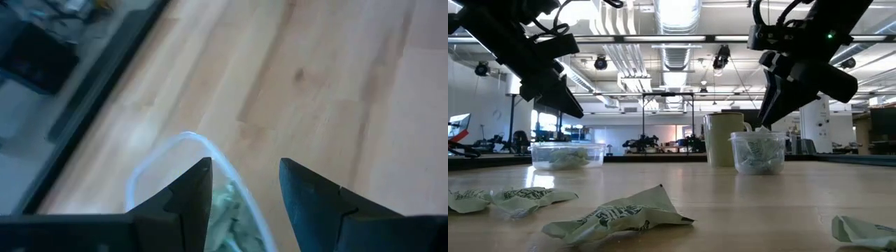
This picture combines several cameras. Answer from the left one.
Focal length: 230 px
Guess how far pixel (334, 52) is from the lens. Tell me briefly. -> The depth of pixel (334, 52) is 0.232 m.
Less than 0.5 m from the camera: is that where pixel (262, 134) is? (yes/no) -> Yes.
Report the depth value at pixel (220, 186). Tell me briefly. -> The range from the camera to pixel (220, 186) is 0.218 m.
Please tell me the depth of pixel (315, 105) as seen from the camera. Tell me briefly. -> The distance between the lens and pixel (315, 105) is 0.216 m.
